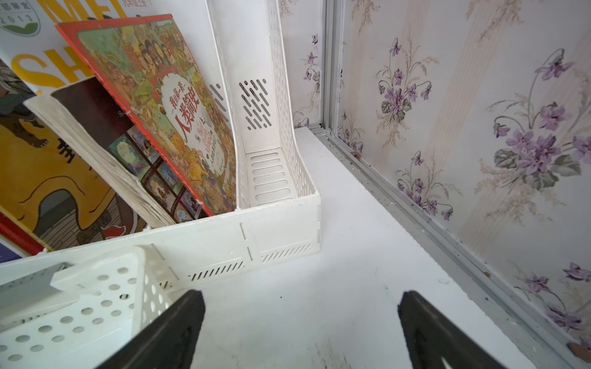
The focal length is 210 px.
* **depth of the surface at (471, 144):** 297 millimeters
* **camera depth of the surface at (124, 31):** 181 millimeters
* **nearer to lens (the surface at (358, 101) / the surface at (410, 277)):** the surface at (410, 277)
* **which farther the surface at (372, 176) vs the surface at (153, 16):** the surface at (372, 176)
